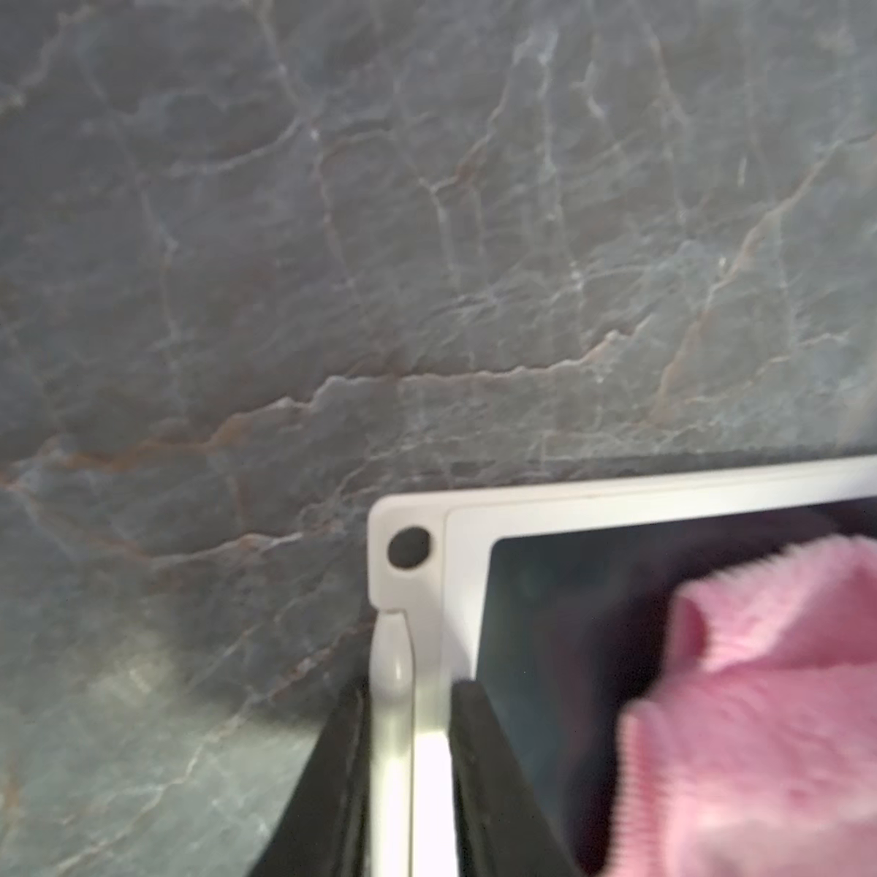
(1) Which way should I jog the tool to line it up with the drawing tablet near (462, 599), left or right?
Solution: right
(2) What is the forward (approach-axis) distance from the jaw tips to the drawing tablet near (462, 599)? I need it in cm. Leave out the unit.
Solution: 0.5
(3) In the wrist camera's image, what's the vertical gap between the drawing tablet near (462, 599) and the gripper's pointing direction? I need it in cm. Leave out the unit. Count up as positive.
Solution: +2.1
